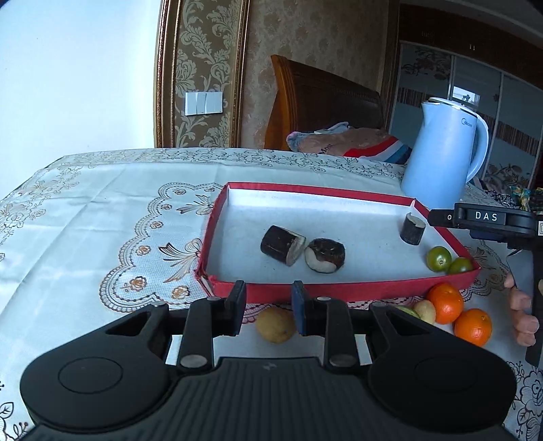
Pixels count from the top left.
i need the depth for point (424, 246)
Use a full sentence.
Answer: From the lens, point (424, 246) is about 32.0 cm away.
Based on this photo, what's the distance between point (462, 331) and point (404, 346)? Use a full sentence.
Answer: Measured in 3D, the distance from point (462, 331) to point (404, 346) is 19.6 cm.
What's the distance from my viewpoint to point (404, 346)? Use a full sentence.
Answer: Along the camera's viewing axis, point (404, 346) is 6.1 cm out.
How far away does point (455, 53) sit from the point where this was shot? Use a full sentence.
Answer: The camera is separated from point (455, 53) by 214.9 cm.
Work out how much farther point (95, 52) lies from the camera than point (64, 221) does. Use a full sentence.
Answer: Behind point (64, 221), at a greater camera distance, sits point (95, 52), by 24.4 cm.
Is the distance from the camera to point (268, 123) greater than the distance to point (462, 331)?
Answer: yes
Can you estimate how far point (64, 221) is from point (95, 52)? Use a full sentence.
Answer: Between point (95, 52) and point (64, 221), the distance is 65.7 cm.
